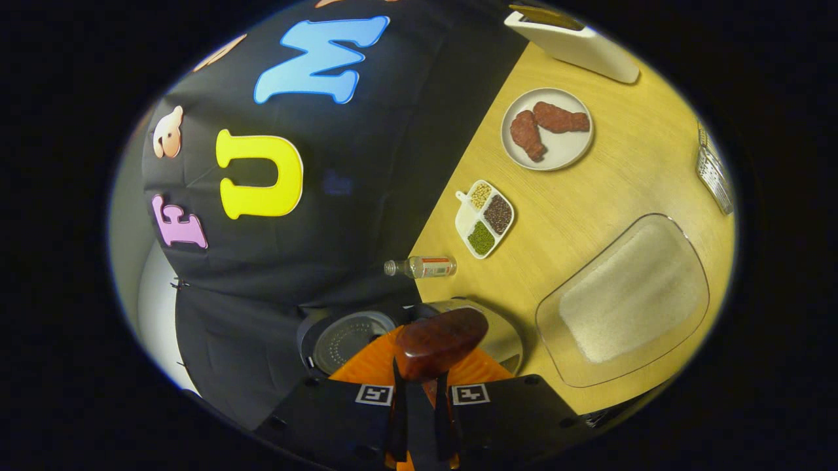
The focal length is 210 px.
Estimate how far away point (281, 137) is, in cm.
41.0
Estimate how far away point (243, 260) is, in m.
0.611
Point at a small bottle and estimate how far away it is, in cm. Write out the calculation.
Location: (422, 267)
Endpoints: (383, 267), (456, 267)
Apparent size = 456 - 383 = 73 px
Real size: about 19.8 cm
Distance = focal length * real size / apparent size = 210 * 19.8 / 73 = 57.0 cm
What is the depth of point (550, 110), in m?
0.261
